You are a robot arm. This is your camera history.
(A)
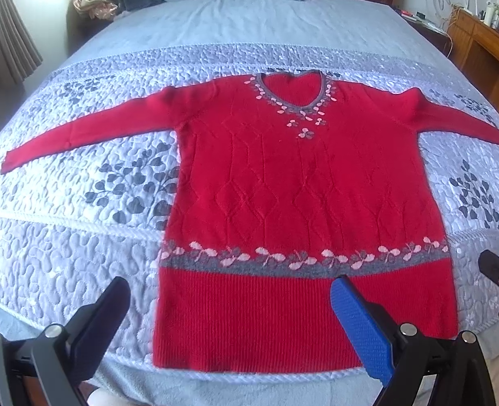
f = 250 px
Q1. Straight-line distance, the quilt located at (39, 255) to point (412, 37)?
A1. Around 61.0 inches.

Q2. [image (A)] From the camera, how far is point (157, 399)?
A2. Around 8.1 inches.

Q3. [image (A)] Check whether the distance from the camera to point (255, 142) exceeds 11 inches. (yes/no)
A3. Yes.

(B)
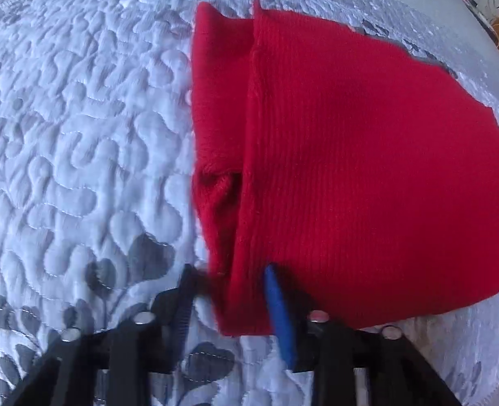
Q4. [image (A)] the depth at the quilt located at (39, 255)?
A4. Around 10.2 inches.

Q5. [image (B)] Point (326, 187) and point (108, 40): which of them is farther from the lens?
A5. Point (108, 40).

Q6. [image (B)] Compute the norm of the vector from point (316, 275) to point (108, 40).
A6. Around 9.3 inches.

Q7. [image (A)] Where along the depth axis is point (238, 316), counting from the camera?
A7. Around 9.6 inches.

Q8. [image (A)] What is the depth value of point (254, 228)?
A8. Around 11.9 inches.

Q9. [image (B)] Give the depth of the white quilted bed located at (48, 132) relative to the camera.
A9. Around 4.9 inches.

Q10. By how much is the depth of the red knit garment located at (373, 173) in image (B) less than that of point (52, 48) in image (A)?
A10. 33.8 inches.

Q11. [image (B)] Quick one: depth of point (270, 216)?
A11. Around 4.9 inches.

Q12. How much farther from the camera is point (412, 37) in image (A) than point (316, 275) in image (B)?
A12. 28.1 inches.

